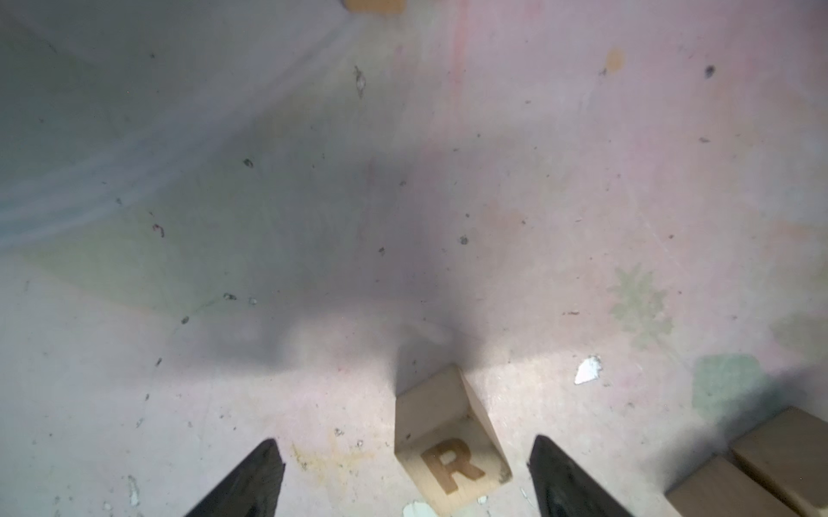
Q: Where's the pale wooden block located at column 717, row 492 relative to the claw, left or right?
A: Right
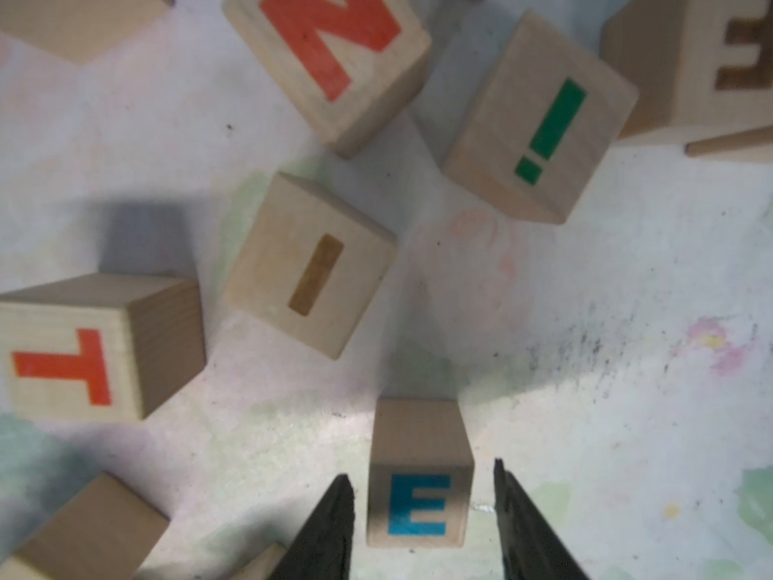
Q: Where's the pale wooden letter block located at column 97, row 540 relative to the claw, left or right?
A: Left
